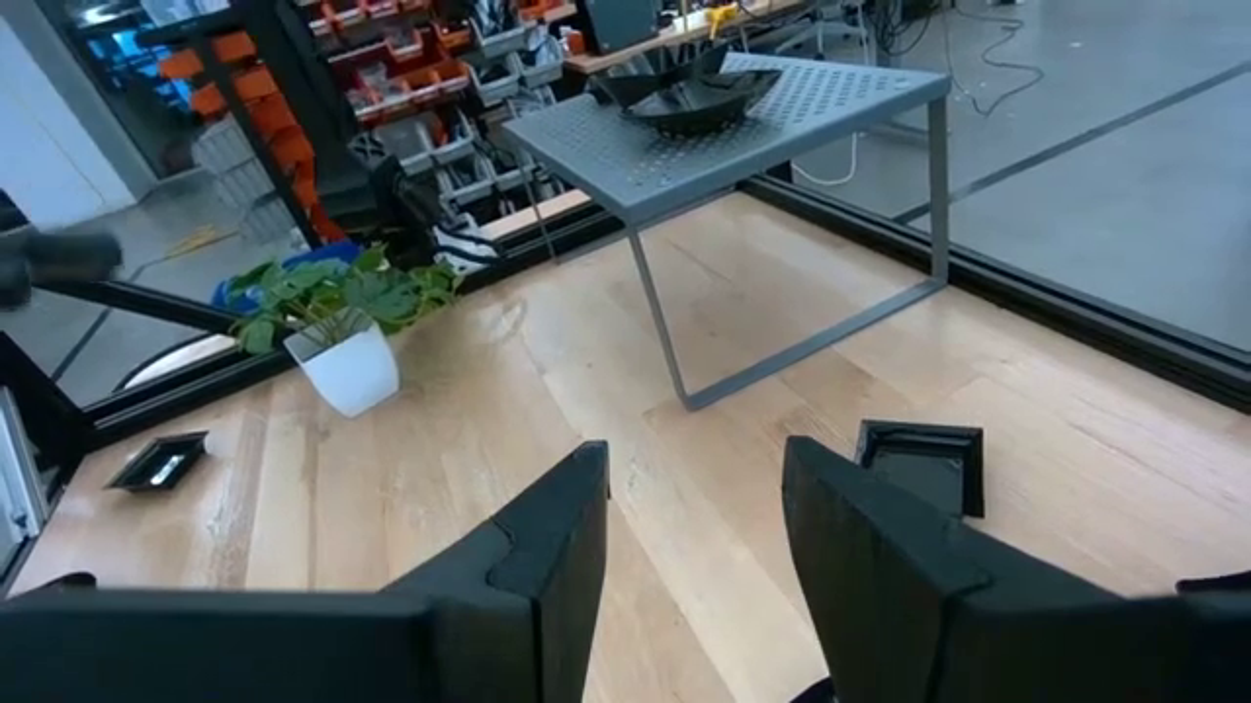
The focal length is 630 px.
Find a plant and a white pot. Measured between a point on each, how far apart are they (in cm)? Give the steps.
Plant: pixel (305, 291), depth ≈ 48.0 cm
White pot: pixel (348, 370), depth ≈ 51.1 cm
Gap in the image plane ≈ 6.3 cm
Depth gap = 51.1 - 48.0 = 3.1 cm
Straight-line distance = √(gap in the image plane² + depth gap²) = √(6.3² + 3.1²) = 7.0 cm
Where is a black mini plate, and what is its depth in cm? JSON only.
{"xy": [927, 455], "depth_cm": 34.4}
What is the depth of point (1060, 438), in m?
0.341
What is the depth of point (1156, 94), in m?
2.637
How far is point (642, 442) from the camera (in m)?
0.422
